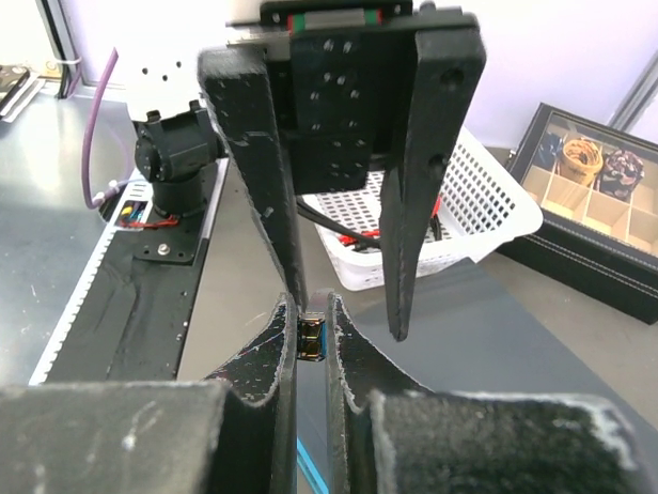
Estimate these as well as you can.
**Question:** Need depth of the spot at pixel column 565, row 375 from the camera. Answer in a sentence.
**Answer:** By my estimate, the spot at pixel column 565, row 375 is 41.0 cm from the camera.

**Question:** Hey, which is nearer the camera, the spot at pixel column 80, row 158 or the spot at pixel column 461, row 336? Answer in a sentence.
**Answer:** In the comparison between the spot at pixel column 80, row 158 and the spot at pixel column 461, row 336, the closer to the camera is the spot at pixel column 461, row 336.

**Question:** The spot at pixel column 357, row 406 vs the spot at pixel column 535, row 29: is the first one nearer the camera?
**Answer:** yes

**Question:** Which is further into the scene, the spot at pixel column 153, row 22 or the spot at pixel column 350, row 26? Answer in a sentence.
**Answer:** As for the spot at pixel column 153, row 22 and the spot at pixel column 350, row 26, the farther away is the spot at pixel column 153, row 22.

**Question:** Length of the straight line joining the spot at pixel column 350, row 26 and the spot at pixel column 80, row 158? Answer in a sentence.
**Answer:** The 3D distance between the spot at pixel column 350, row 26 and the spot at pixel column 80, row 158 comes to 61.3 cm.

